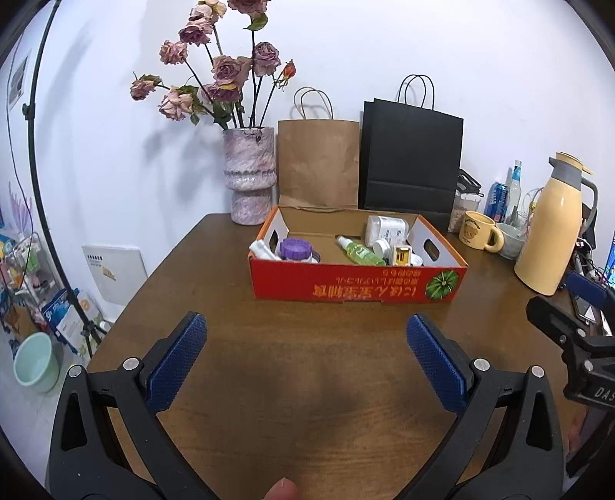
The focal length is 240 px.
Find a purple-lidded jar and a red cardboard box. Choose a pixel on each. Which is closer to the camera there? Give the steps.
Purple-lidded jar: pixel (293, 249), depth ≈ 37.8 cm
Red cardboard box: pixel (334, 280), depth ≈ 31.3 cm
Comparison: 31.3 < 37.8
Answer: red cardboard box
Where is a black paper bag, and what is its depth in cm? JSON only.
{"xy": [411, 146], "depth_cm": 48.3}
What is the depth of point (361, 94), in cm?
51.9
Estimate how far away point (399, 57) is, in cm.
45.7
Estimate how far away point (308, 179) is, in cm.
56.8
